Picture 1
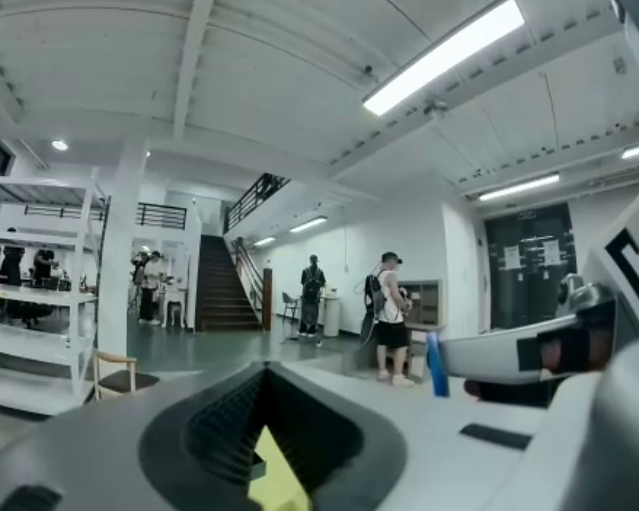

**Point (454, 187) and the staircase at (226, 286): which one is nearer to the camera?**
Point (454, 187)

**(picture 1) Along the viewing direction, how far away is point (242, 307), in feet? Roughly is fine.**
Around 14 feet

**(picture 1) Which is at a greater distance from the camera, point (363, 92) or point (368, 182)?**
Point (368, 182)

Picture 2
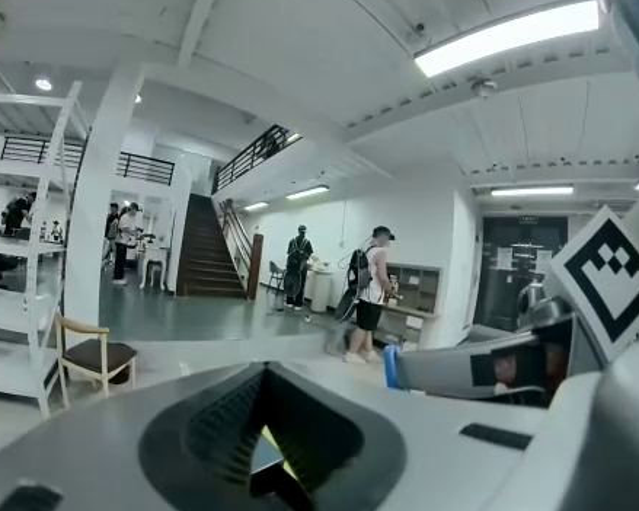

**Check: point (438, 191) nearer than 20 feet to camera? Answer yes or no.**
Yes

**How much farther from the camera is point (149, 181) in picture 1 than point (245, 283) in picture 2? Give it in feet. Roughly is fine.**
3 feet

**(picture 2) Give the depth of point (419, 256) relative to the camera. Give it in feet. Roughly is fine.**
Around 10 feet

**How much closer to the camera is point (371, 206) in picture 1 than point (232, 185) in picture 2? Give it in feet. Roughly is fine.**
3 feet

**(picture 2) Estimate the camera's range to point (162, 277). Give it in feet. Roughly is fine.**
Around 10 feet

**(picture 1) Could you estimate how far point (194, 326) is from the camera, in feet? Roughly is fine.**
Around 10 feet

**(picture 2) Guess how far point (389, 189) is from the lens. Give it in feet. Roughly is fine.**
Around 11 feet

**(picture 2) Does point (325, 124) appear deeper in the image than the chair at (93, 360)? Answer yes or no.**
Yes

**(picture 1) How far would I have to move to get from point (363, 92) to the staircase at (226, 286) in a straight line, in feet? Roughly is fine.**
Around 14 feet

